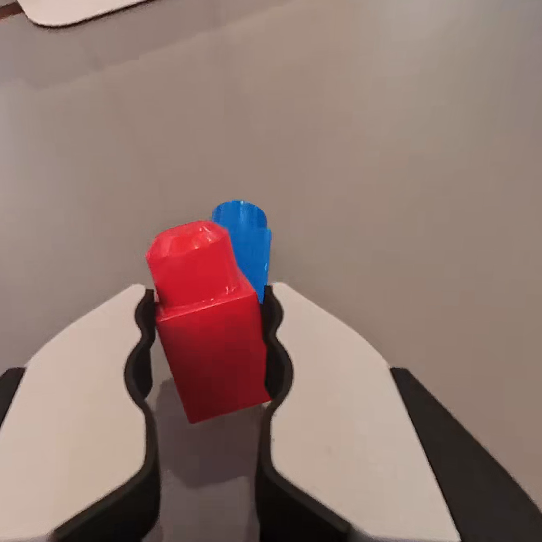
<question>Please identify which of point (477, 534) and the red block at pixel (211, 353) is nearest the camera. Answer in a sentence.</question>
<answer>It looks like point (477, 534) is nearer.</answer>
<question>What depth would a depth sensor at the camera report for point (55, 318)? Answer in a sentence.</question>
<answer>The camera is 19.1 centimeters from point (55, 318).</answer>
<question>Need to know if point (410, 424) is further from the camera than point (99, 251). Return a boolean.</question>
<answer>false</answer>
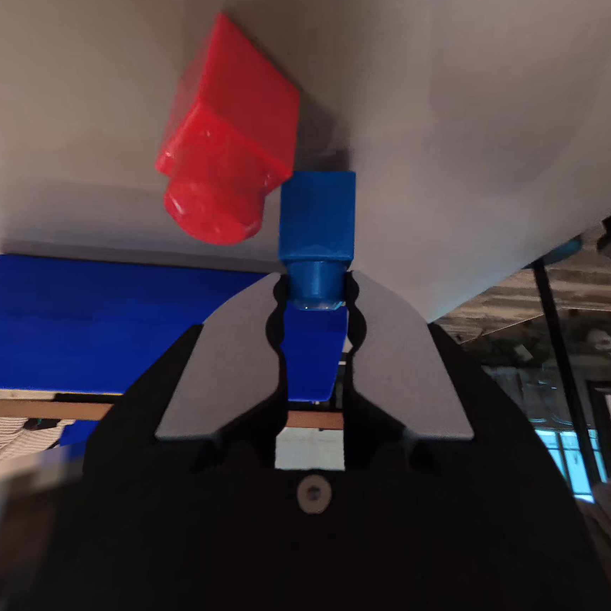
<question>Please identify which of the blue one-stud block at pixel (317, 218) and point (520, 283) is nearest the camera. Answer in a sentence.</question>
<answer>It looks like the blue one-stud block at pixel (317, 218) is nearer.</answer>
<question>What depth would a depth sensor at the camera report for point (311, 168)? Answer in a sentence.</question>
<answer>The camera is 13.3 centimeters from point (311, 168).</answer>
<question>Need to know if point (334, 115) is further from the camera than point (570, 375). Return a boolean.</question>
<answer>false</answer>
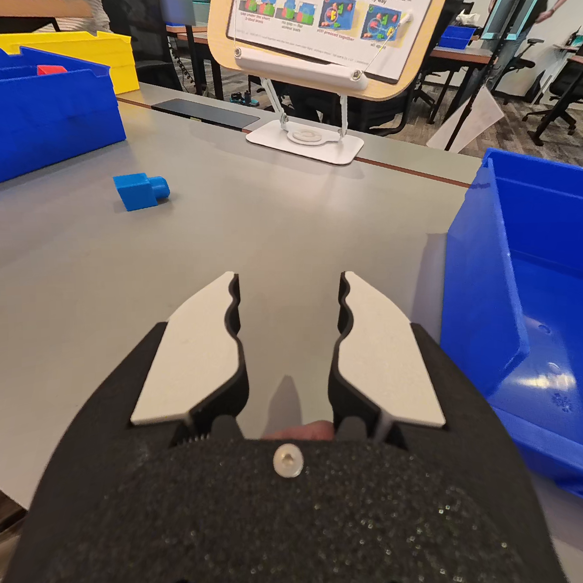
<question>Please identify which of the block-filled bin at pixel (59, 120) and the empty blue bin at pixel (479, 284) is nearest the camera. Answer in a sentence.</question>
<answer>It looks like the empty blue bin is nearer.</answer>
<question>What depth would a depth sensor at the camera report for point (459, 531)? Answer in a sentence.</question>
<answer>The camera is 4.1 centimeters from point (459, 531).</answer>
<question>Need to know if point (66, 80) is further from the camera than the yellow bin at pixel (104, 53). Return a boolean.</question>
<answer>false</answer>
